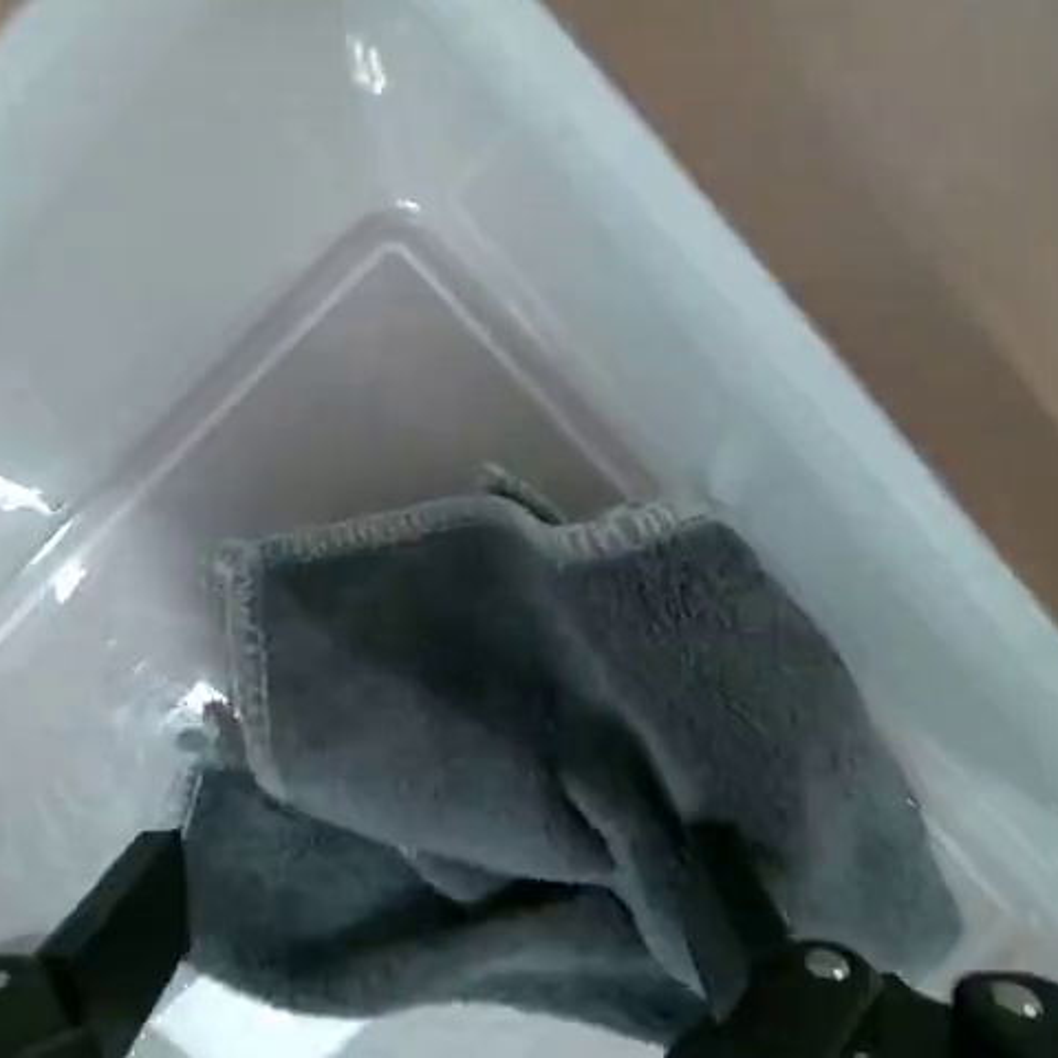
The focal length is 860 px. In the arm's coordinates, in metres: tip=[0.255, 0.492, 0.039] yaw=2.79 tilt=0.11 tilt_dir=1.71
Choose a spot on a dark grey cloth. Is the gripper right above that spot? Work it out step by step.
Dark grey cloth: at (543, 761)
Spot straight below the gripper: (443, 831)
Offset right in the picture ≈ 0.018 m
Offset up in the picture ≈ 0.014 m
Picture right, in the arm's axes = (cos(yaw), sin(yaw)) = (cos(2.79), sin(2.79)) = (-0.939, 0.344)
Picture up, in the arm's axes = (-sin(yaw), cos(yaw)) = (-0.344, -0.939)
Move = offset right · picture right + offset up · picture up = 0.018 · (-0.939, 0.344) + 0.014 · (-0.344, -0.939) = (-0.022, -0.007) m
Target = tip + move = (0.255, 0.492) + (-0.022, -0.007) = (0.233, 0.485) m
Distance to move = √((-0.022)² + (-0.007)²) = 0.023 m
Lined up (within 0.02 m)? 0.023 ≥ 0.02, so no
